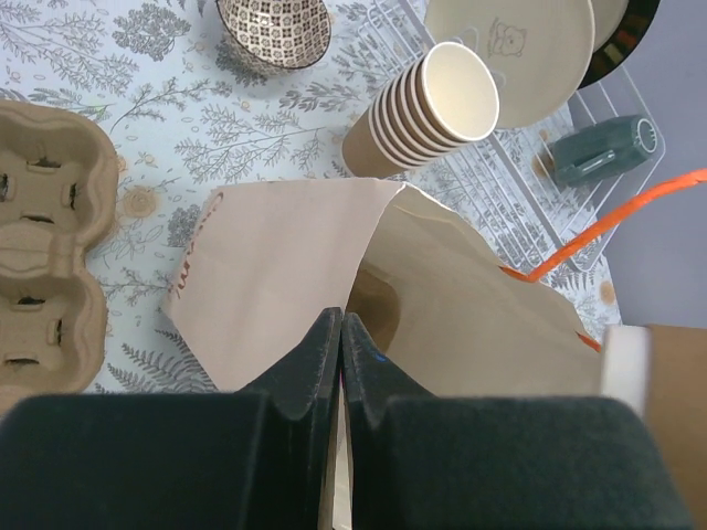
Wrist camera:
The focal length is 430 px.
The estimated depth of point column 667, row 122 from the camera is 64.8 cm.
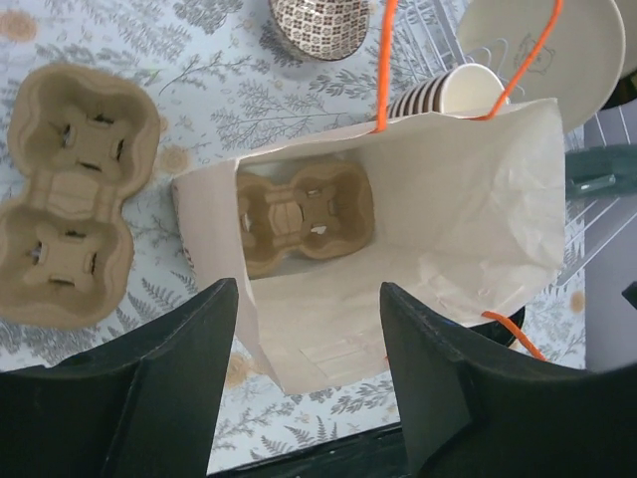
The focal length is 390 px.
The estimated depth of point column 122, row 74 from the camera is 39.0 cm.
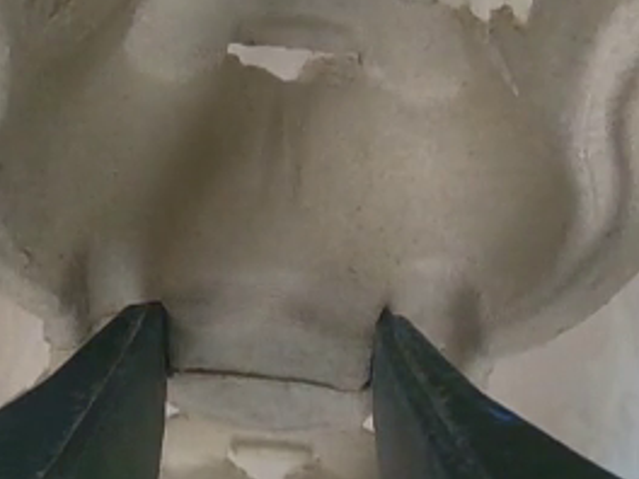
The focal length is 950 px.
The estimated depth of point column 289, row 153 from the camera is 15.3 cm.
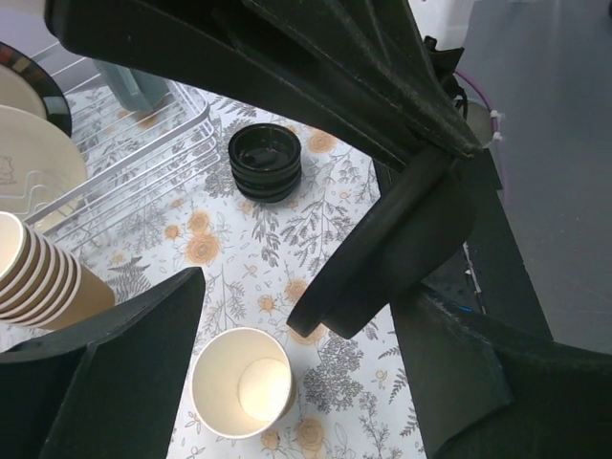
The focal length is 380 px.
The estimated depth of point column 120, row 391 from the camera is 8.0 cm.
